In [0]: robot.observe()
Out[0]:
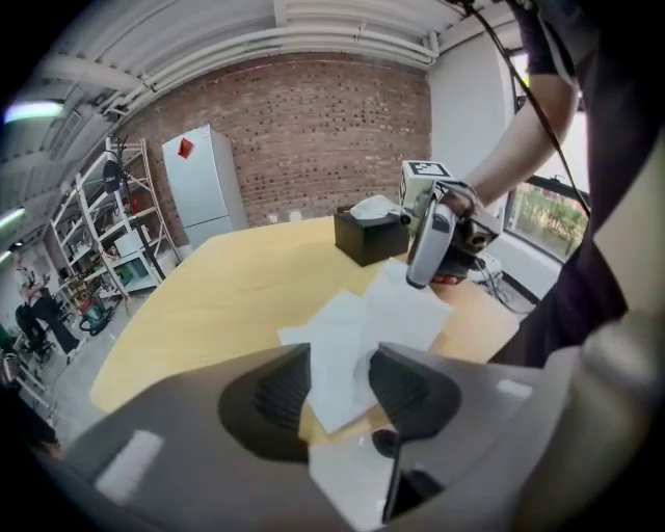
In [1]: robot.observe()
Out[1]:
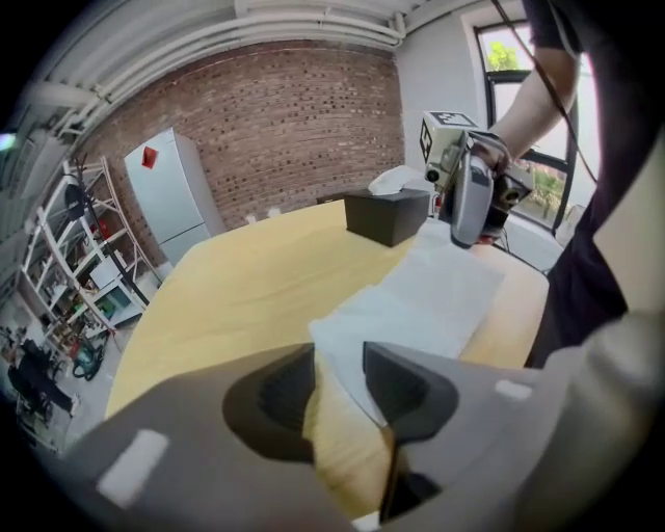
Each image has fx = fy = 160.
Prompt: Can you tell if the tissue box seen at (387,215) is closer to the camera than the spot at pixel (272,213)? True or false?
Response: true

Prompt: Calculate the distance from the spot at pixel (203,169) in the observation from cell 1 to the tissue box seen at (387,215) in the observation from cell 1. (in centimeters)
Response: 203.2

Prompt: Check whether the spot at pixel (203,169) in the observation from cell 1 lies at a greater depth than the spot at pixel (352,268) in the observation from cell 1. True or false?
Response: true

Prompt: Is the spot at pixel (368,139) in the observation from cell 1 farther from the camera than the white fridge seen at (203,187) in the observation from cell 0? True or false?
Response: true

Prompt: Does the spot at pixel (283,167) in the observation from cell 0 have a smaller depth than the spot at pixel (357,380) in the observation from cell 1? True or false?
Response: false

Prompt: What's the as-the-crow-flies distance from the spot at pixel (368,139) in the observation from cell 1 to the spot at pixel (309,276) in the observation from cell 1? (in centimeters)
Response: 226.6

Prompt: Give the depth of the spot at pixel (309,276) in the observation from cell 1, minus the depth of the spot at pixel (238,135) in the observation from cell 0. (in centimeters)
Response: -109.1

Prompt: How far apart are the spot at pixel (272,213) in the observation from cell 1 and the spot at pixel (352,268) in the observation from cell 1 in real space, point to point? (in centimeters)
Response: 189.3

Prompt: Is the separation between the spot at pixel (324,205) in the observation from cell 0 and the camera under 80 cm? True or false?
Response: false

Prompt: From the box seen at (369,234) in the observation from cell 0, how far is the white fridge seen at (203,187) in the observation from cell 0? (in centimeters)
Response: 160.7

